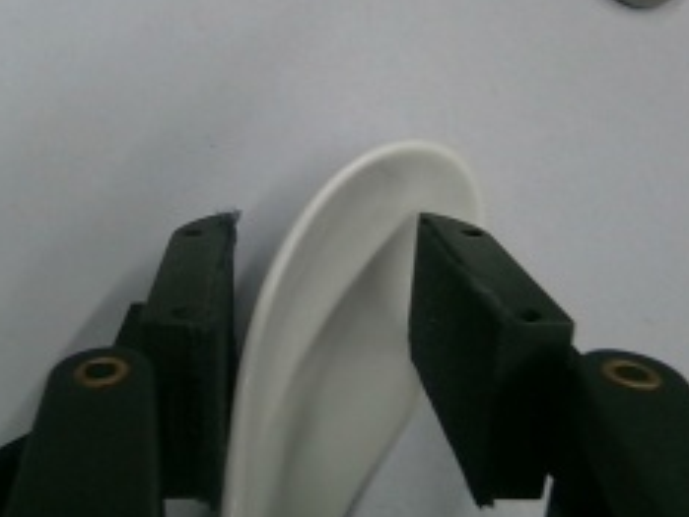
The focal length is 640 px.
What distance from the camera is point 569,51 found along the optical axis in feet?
0.497

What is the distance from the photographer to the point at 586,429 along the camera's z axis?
67mm

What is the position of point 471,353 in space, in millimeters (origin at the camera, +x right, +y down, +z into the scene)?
(15, 11, 80)

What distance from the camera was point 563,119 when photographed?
0.473ft

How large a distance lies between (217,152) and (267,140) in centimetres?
1.1

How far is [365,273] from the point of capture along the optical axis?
104mm

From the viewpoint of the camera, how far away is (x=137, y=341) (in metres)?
0.071

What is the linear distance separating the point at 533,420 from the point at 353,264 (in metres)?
0.039

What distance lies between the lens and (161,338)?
0.226ft

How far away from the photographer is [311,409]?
9.4 cm

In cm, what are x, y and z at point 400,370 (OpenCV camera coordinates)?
(0.8, 1.7, 10.0)

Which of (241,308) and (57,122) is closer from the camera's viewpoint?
(241,308)

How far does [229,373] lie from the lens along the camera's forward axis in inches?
3.32

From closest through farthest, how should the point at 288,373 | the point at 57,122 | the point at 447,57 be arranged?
the point at 288,373, the point at 57,122, the point at 447,57

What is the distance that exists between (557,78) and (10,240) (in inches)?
4.73

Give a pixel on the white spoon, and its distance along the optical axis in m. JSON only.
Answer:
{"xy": [338, 361], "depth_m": 0.098}

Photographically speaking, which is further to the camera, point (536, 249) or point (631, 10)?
point (631, 10)

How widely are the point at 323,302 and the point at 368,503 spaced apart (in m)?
0.032
